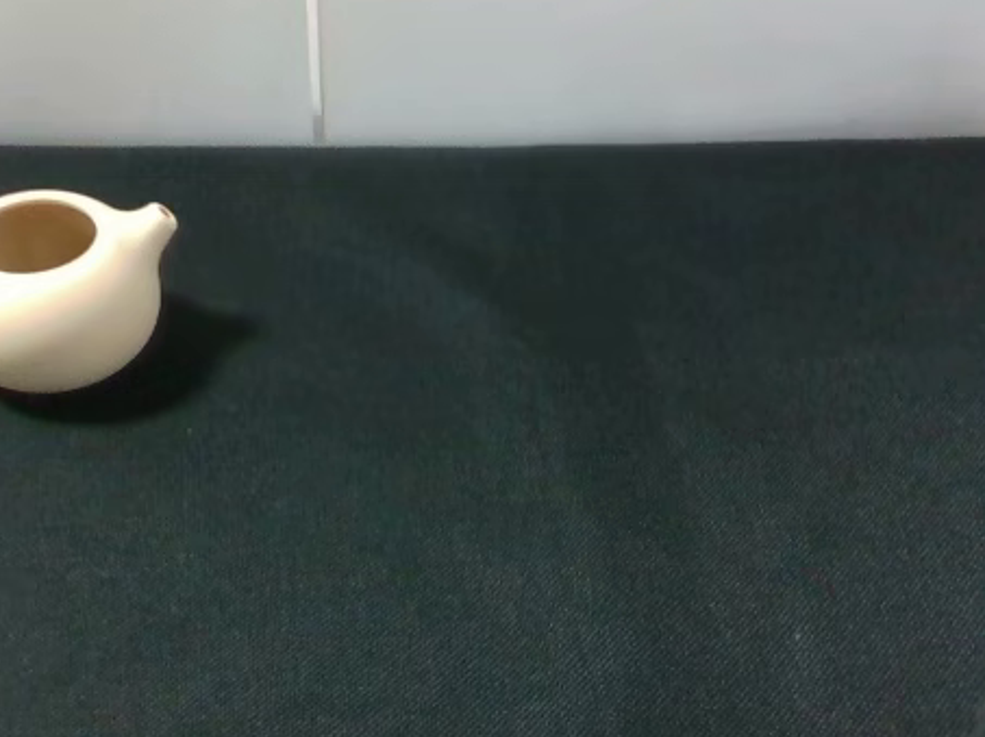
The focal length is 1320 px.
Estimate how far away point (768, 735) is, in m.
0.434
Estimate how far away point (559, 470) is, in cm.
51.3
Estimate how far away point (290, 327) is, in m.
0.567
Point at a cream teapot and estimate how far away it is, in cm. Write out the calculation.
Location: (35, 288)
Endpoints: (2, 387), (28, 191)
Apparent size = sqrt((28 - 2)**2 + (387 - 191)**2) = 198 px
Physical size ~ 7.9 cm
Distance from the camera = focal length * physical size / apparent size = 1320 * 7.9 / 198 = 52.7 cm
